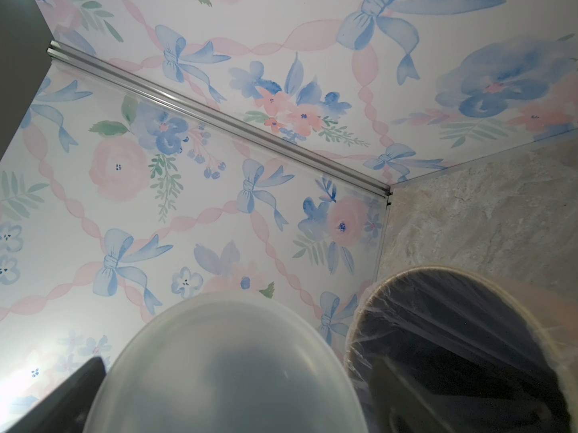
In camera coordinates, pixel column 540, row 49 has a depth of 16 in.
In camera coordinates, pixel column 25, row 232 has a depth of 19 in.
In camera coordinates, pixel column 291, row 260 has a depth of 29 in.
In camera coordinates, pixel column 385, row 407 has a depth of 4 in.
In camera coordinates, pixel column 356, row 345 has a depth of 15 in.
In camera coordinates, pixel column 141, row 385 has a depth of 3 in.
